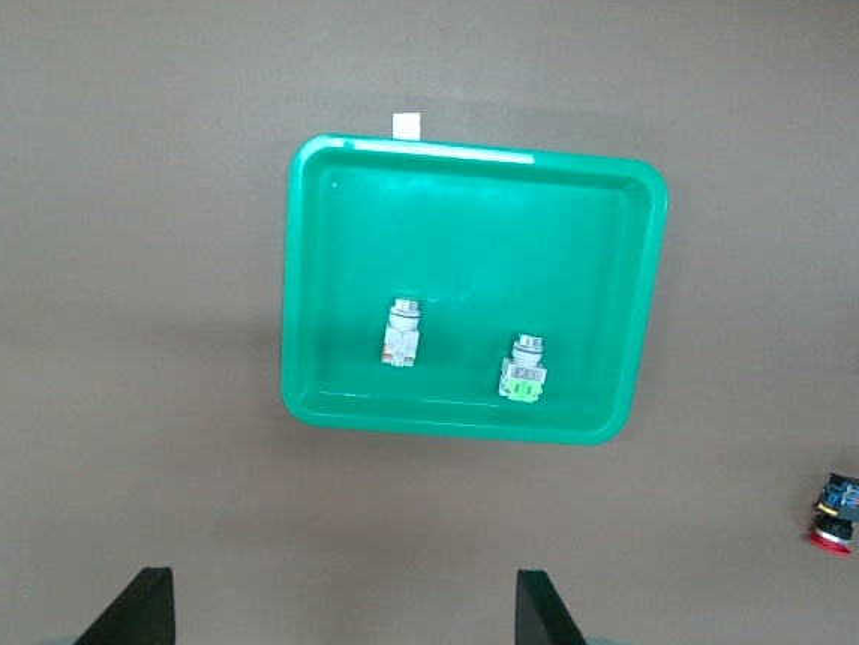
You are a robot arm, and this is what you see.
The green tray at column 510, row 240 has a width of 0.330 meters.
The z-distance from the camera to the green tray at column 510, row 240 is 0.541 meters.
